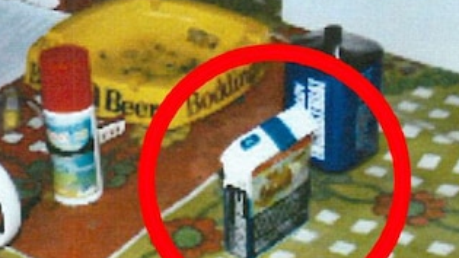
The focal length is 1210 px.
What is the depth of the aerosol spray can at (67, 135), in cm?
94.6
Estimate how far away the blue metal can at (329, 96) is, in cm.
98.8
